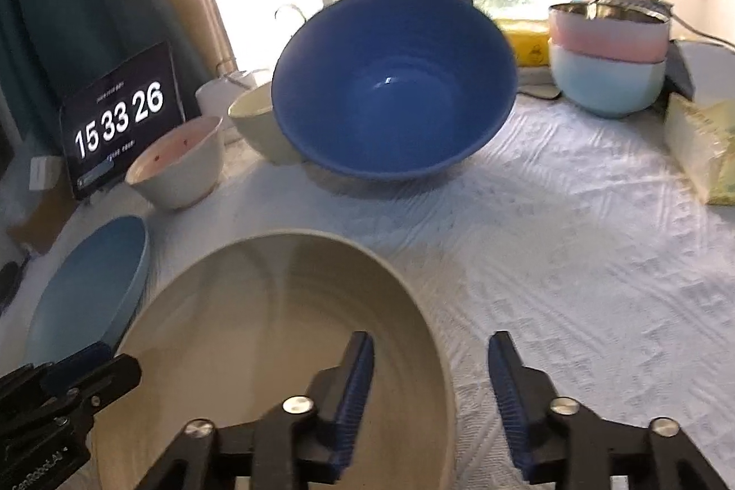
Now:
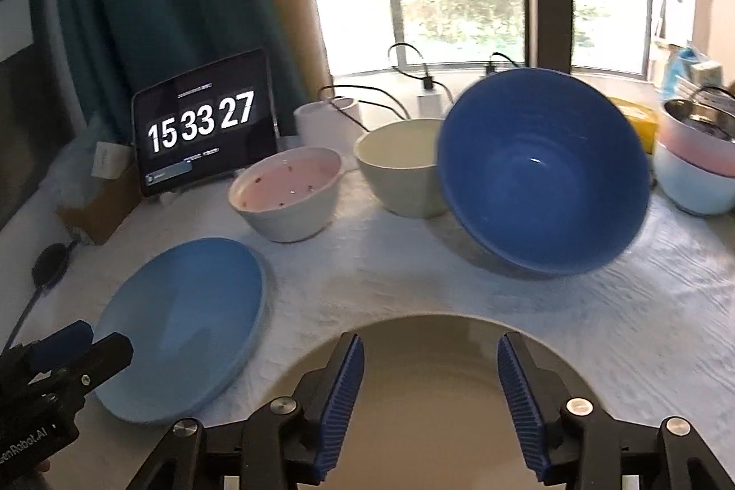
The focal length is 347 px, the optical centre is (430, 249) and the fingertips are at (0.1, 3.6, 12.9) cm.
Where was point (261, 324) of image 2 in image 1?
[144, 284]
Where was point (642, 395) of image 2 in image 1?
[525, 311]
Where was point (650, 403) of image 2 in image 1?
[538, 321]
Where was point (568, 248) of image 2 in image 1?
[433, 151]
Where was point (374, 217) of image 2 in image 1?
[256, 171]
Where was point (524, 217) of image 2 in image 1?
[390, 138]
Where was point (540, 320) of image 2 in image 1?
[397, 236]
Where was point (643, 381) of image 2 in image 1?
[527, 295]
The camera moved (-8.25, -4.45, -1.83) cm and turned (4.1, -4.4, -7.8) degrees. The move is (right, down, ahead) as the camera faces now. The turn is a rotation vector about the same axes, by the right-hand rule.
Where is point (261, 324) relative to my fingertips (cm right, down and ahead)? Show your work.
Match in image 1: (144, 284)
Lens distortion: too large to triangulate
Estimated depth ≈ 24.9 cm
Right of the camera ≈ -13.4 cm
Down from the camera ≈ 6.0 cm
Offset = (right, down, depth) - fingertips = (-13.4, 6.0, 24.9) - (0.1, 3.6, 12.9) = (-13.5, 2.4, 12.0) cm
Is that point where the fingertips would close? no
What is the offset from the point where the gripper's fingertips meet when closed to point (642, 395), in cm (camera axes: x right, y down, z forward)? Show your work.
Match in image 1: (525, 311)
Lens distortion: too large to triangulate
Estimated depth ≈ 17.9 cm
Right of the camera ≈ 13.7 cm
Down from the camera ≈ 9.4 cm
Offset = (right, down, depth) - fingertips = (13.7, 9.4, 17.9) - (0.1, 3.6, 12.9) = (13.6, 5.8, 5.0) cm
Is that point where the fingertips would close? no
